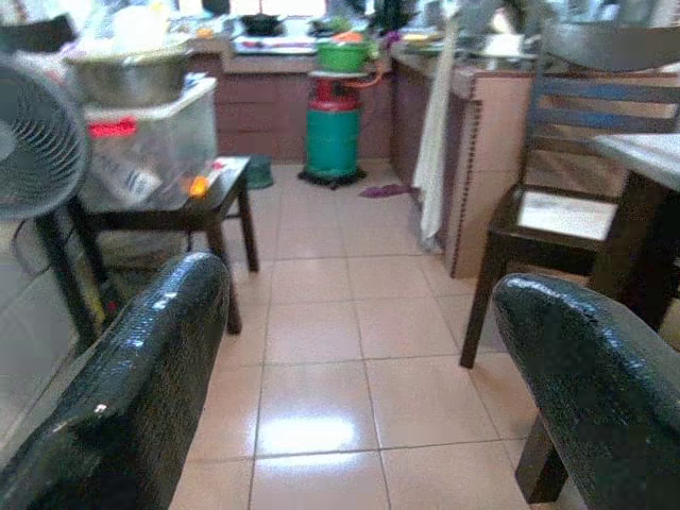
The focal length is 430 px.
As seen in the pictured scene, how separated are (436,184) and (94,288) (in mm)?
1066

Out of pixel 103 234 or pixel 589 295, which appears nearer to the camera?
pixel 589 295

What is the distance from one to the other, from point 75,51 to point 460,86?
0.961m

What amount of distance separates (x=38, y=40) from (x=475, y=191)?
120.3 centimetres

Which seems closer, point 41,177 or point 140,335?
point 140,335

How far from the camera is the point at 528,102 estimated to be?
1.210 meters

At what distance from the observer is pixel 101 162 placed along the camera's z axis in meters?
0.940

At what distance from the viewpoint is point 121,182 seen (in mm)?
965

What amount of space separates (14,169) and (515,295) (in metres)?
0.792

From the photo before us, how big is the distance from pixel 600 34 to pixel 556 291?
1.250 metres

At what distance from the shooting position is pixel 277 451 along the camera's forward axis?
955mm

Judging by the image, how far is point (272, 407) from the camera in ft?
3.451

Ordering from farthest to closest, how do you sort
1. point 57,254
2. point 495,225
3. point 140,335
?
point 495,225 > point 57,254 > point 140,335

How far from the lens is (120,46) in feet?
2.889

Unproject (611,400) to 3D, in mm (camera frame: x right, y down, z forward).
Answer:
(41, 22, 66)

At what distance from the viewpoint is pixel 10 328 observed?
0.936 metres

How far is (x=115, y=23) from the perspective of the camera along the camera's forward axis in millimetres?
875

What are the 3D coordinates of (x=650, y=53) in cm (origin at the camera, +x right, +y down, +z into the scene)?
(74.2, -48.8, 104.8)

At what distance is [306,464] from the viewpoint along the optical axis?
93.2 centimetres

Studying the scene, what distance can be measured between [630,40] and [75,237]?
4.545 ft

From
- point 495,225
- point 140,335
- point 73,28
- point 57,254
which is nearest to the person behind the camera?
point 140,335

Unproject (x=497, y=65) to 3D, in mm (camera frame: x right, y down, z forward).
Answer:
(421, -521, 1187)
